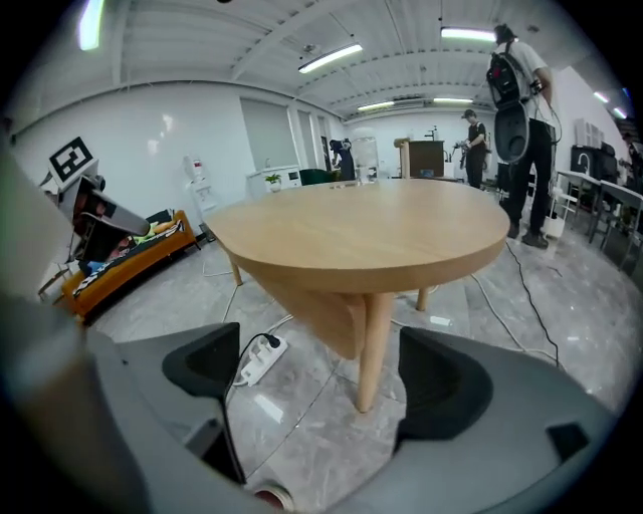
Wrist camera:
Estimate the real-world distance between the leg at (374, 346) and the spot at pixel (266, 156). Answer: approx. 357.4 centimeters
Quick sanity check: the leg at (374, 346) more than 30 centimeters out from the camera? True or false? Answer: false
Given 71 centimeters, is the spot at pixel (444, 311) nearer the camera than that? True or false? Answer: true
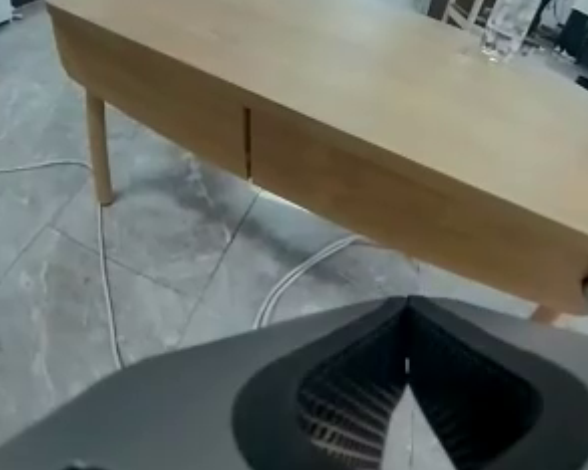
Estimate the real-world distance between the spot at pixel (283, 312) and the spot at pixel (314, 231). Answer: approx. 18.9 centimeters
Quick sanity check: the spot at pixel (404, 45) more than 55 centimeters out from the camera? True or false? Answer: false
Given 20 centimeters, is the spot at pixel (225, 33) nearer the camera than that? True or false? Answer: false
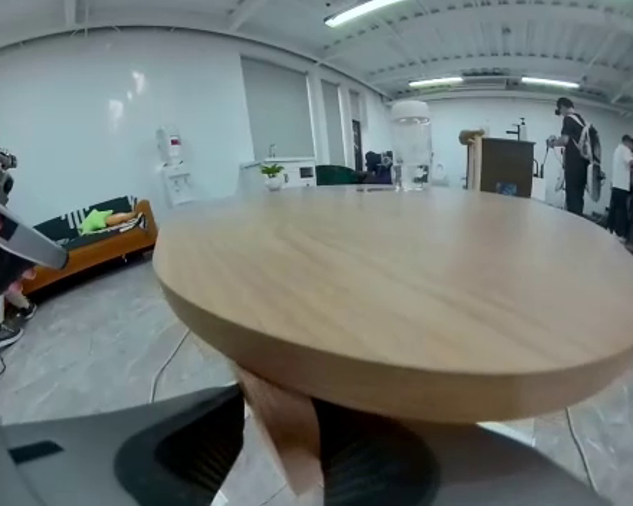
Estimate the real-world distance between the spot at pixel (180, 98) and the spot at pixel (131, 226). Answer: approx. 169.7 centimeters
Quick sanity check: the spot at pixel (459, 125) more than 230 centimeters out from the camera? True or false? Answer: true
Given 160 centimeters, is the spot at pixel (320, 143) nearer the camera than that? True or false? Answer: false
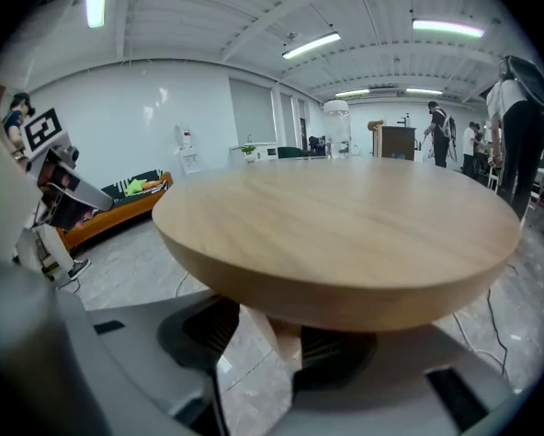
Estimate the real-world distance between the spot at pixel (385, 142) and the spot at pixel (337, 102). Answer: approx. 142.1 centimeters
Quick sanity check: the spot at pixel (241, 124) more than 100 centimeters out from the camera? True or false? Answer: true
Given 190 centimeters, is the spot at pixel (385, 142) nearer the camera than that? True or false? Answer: true
